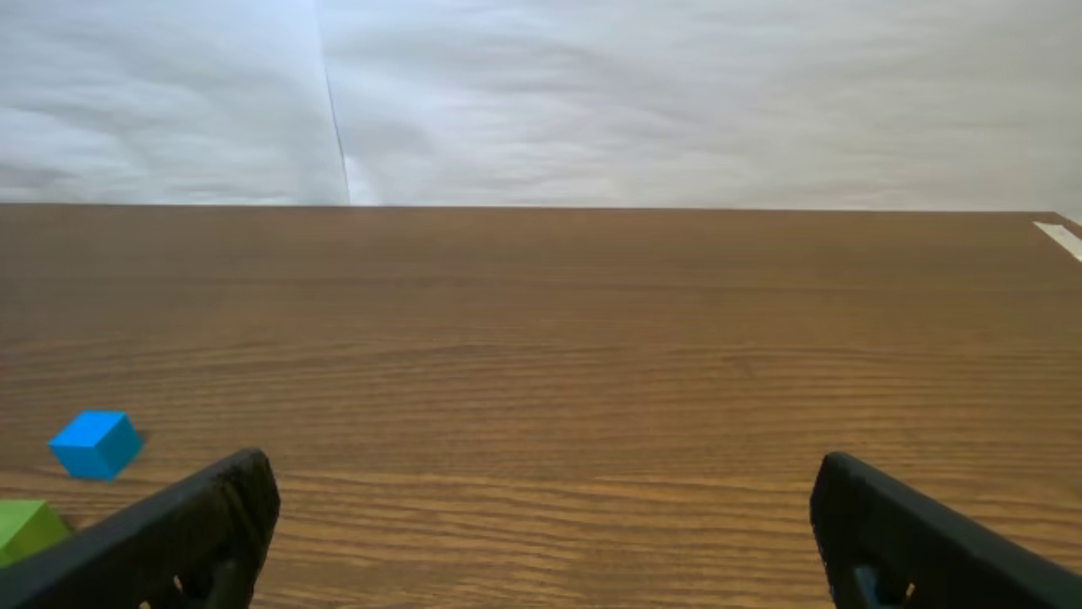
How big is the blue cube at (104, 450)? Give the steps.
Physical size ≈ 4.0 cm
Edges: (73, 419), (123, 469)
Size in pixels = √((123 − 73)² + (469 − 419)²) = 71 px
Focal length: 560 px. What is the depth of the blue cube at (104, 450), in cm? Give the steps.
Depth = focal length × physical size ÷ size in pixels = 560 × 4.0 ÷ 71 = 31.5 cm
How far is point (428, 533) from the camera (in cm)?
28.4
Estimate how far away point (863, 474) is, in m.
0.088
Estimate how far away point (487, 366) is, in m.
0.398
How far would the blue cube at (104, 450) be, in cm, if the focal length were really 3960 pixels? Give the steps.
Depth = focal length × physical size ÷ size in pixels = 3960 × 4.0 ÷ 71 = 223.1 cm
